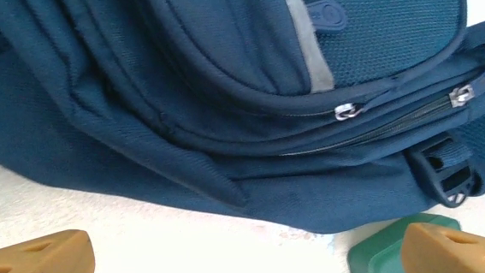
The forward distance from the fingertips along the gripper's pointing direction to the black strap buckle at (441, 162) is 0.07 meters.
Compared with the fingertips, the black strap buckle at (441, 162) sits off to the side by 0.09 meters to the right.
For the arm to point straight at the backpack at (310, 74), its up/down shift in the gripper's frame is 0.04 meters up.
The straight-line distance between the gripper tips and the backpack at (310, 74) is 0.06 meters.
